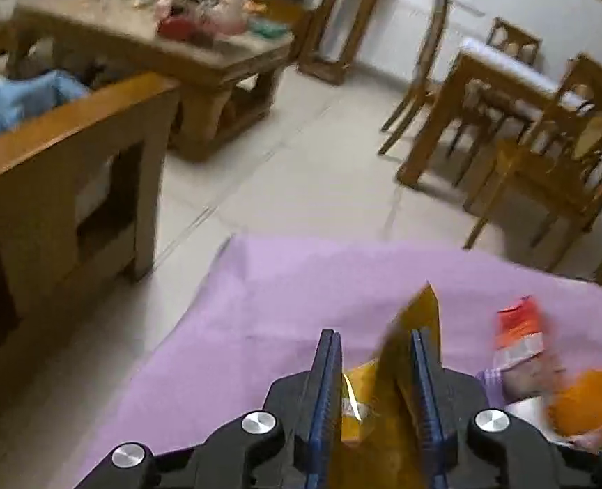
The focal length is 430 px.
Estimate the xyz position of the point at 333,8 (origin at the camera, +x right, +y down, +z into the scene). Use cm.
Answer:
(18.9, -181.5, 296.7)

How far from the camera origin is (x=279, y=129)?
2146 mm

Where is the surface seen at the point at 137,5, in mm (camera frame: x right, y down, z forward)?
(-839, -1124, 1747)

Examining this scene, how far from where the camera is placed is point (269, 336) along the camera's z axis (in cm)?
24.5

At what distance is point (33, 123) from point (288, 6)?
2.688 m

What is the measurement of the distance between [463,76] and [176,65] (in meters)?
1.209

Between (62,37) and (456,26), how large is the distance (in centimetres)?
280.6

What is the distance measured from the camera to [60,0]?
163.2cm

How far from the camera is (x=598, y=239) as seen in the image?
93.10 inches

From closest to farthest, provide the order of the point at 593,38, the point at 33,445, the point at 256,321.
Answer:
the point at 256,321 < the point at 33,445 < the point at 593,38

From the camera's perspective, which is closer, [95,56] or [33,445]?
[33,445]

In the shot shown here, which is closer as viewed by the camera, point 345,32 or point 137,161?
point 137,161

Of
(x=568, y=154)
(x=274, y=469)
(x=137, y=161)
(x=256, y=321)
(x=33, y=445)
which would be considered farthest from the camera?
(x=568, y=154)

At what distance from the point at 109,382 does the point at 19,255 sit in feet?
1.209

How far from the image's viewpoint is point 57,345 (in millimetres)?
876

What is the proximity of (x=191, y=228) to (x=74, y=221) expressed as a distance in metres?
0.622

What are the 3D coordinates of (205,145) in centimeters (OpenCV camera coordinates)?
(-38.4, -38.3, 163.5)

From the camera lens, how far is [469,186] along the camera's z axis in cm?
232.5

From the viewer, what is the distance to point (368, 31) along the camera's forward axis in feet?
10.377

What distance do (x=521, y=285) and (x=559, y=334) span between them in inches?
2.34

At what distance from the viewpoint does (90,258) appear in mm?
881

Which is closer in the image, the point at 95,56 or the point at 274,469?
the point at 274,469

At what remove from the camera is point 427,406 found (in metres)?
0.078
